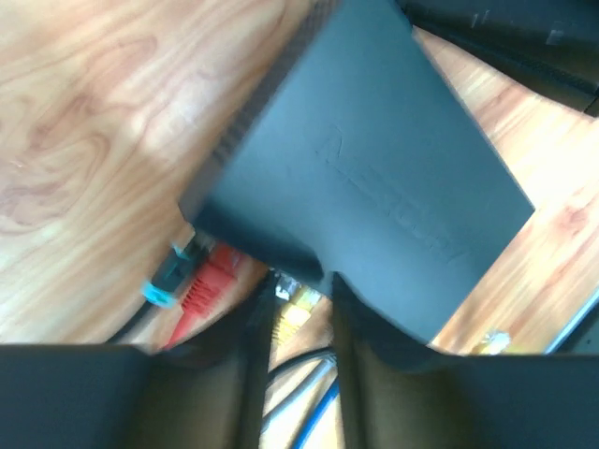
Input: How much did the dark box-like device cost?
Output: Can't tell from the photo
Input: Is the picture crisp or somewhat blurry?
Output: Somewhat blurry
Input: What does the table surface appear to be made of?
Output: Wood or wood-look laminate
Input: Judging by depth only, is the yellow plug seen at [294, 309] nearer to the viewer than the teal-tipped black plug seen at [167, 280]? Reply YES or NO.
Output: NO.
